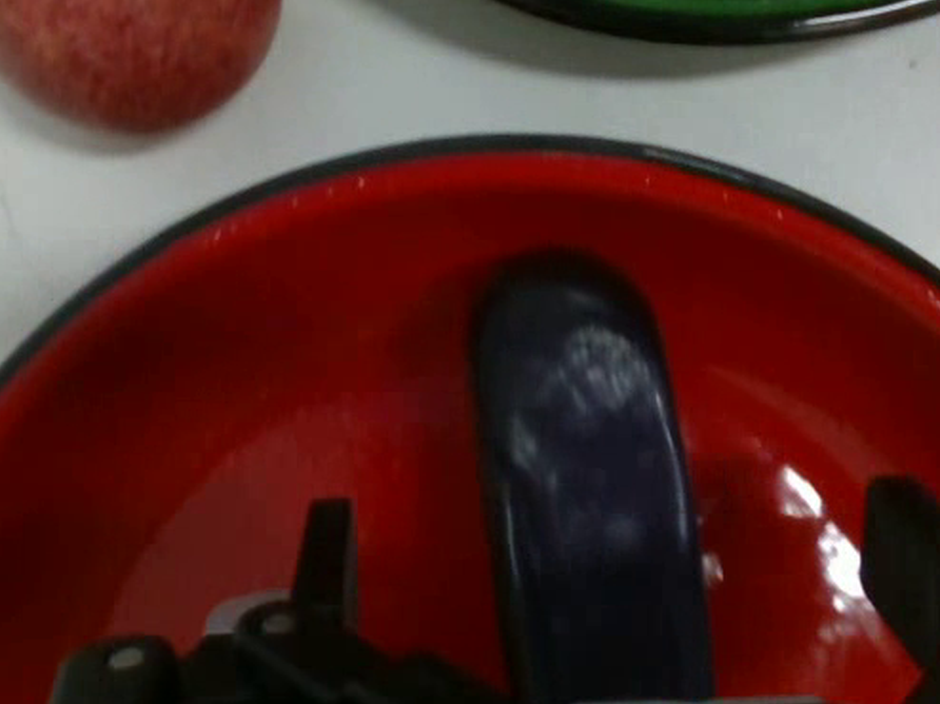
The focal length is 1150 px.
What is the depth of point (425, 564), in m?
0.232
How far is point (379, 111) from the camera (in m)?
0.230
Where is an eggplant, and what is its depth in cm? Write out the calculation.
Position in the image: (588, 476)
Endpoints: (482, 496), (686, 469)
Size in the image = √((686 - 482)² + (496 - 469)²) = 206 px
Physical size ≈ 3.4 cm
Distance = focal length · physical size / size in the image = 1150 · 3.4 / 206 = 19.0 cm
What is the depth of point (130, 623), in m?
0.232
